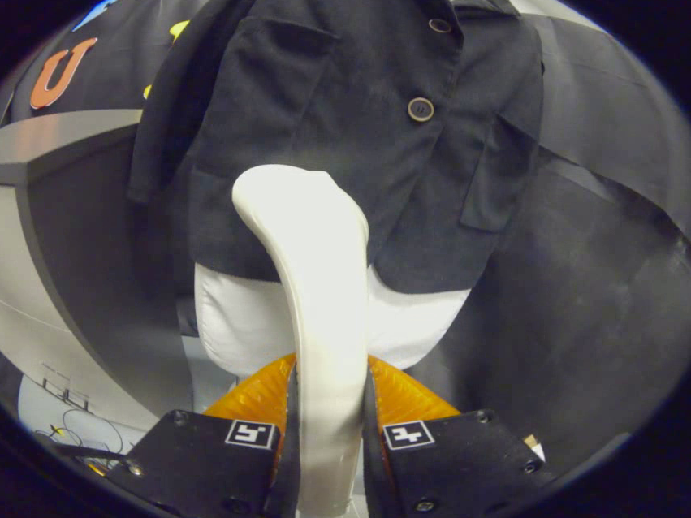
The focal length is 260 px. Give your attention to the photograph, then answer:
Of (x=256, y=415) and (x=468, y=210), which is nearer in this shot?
(x=256, y=415)

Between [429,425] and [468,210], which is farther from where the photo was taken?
[468,210]

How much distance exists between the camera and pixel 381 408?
0.088 m

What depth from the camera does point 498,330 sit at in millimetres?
529

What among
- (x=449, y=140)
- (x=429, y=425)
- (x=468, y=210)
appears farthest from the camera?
(x=468, y=210)

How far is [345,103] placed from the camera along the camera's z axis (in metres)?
0.161

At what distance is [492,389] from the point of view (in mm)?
492

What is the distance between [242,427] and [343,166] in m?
0.195

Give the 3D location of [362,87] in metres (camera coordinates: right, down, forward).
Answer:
(0.014, -0.148, 0.156)

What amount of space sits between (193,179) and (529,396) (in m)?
0.724

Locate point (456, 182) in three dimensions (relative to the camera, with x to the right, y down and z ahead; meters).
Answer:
(0.108, -0.084, 0.227)

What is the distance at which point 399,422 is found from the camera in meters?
0.076

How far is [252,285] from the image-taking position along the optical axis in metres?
0.207

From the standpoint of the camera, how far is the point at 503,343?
0.506m

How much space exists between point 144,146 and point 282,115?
0.133 meters

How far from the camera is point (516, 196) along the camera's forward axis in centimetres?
26.0

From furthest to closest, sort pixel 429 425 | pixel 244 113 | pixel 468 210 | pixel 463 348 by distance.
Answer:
pixel 463 348 → pixel 468 210 → pixel 244 113 → pixel 429 425

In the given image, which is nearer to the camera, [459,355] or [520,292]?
[520,292]

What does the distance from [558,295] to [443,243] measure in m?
0.389

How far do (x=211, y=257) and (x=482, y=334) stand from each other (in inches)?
24.58

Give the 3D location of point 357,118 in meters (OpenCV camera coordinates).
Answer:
(0.010, -0.121, 0.171)

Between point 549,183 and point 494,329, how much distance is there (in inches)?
16.20

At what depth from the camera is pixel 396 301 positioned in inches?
11.47
